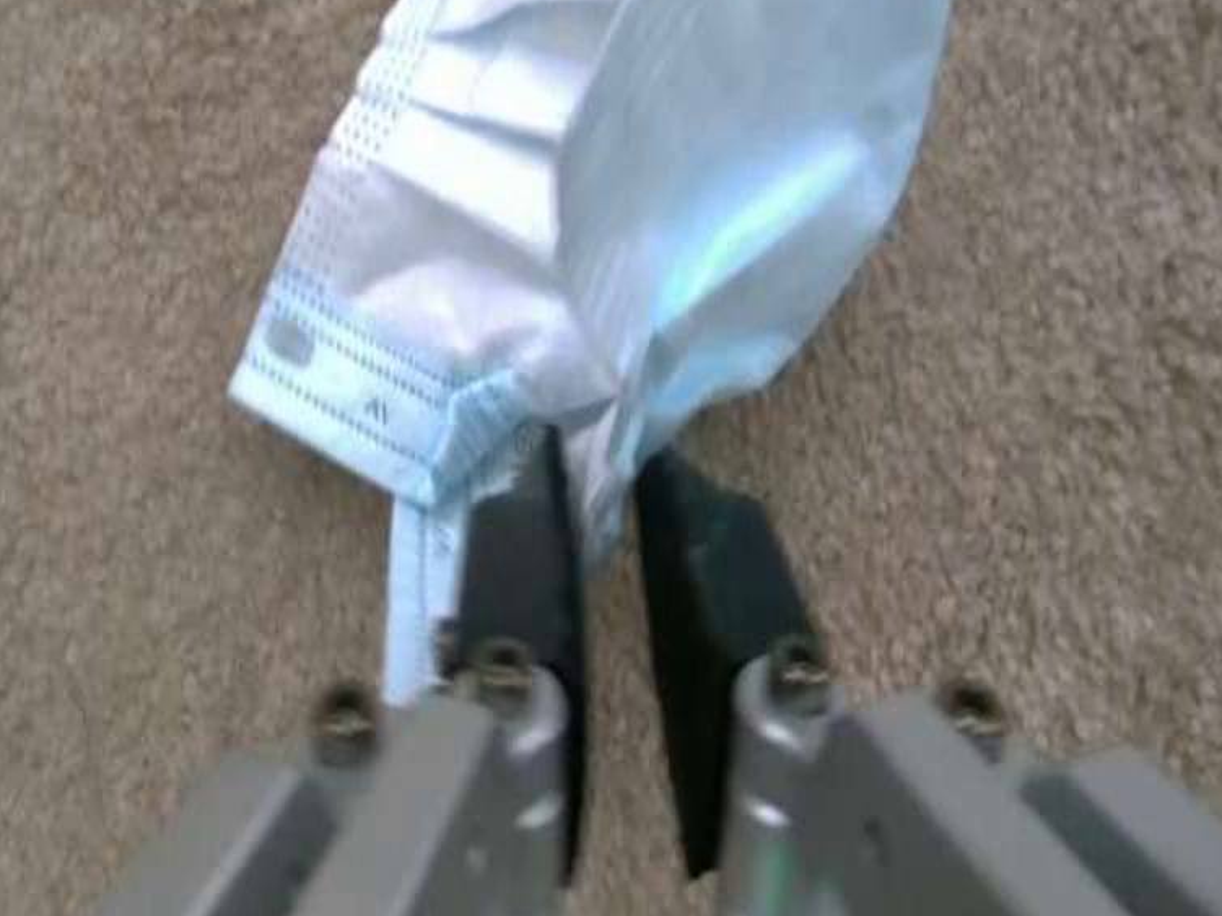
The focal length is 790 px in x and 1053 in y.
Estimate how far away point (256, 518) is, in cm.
14.3
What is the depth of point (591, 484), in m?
0.115
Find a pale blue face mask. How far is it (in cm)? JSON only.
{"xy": [497, 239], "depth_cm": 11.7}
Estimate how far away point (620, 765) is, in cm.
14.2
